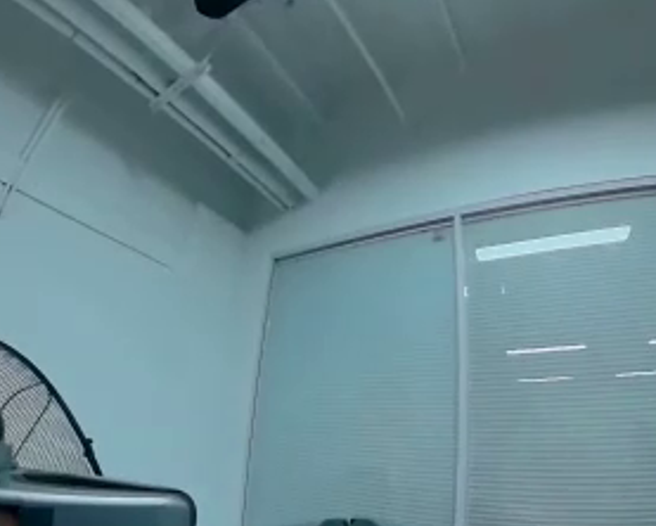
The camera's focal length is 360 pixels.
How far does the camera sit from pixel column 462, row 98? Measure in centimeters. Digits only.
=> 192.2
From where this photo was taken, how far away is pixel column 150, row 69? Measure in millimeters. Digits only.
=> 1463
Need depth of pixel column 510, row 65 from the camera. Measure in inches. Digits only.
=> 73.2
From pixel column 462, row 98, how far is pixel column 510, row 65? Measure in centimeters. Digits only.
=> 35.8
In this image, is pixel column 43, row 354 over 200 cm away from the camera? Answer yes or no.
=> No.
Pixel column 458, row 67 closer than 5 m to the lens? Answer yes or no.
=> Yes.
